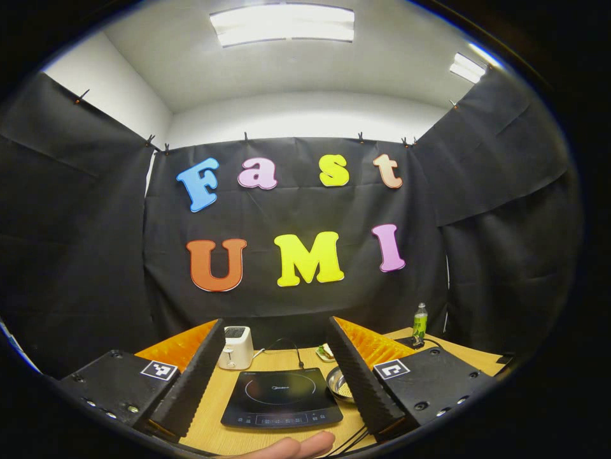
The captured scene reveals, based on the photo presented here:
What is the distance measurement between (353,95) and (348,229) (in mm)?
2239

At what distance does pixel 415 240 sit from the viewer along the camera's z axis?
1130mm

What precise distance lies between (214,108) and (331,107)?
4.676 ft

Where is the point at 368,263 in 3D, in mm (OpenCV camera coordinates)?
(348, 206, 1055)

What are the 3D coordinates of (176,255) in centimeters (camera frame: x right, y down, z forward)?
(-68.9, 16.2, 92.8)

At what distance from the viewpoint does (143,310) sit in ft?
2.371

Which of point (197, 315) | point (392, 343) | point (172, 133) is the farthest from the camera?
point (172, 133)

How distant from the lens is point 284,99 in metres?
1.992

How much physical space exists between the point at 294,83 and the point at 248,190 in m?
2.048

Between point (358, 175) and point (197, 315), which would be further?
point (358, 175)

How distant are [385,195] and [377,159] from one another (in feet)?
1.053

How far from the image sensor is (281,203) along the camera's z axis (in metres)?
1.137

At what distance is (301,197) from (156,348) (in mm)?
1128

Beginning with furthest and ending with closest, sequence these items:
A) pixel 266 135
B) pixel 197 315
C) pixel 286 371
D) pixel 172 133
pixel 172 133, pixel 266 135, pixel 197 315, pixel 286 371

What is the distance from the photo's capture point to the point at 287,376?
506mm

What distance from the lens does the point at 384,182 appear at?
1226 mm

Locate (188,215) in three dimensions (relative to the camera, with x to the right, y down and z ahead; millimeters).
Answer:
(-658, -92, 1015)

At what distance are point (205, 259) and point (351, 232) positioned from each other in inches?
31.98

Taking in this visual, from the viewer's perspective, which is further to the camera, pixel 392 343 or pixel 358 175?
pixel 358 175

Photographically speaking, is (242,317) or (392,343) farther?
(242,317)

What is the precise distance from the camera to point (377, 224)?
1.134 meters

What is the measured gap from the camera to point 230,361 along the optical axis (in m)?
0.558

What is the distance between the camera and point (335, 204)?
1172 mm
